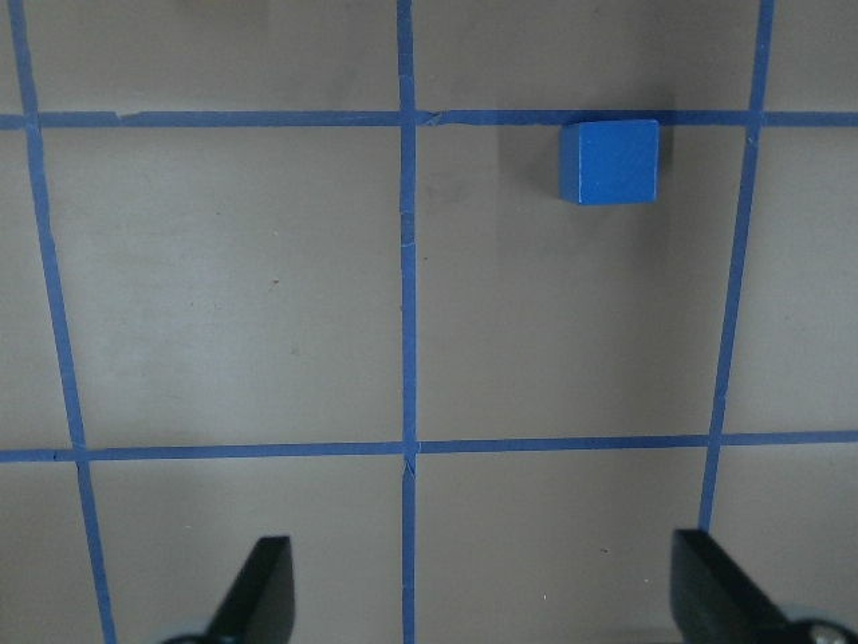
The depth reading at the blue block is 0.380 m.
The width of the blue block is 0.061 m.
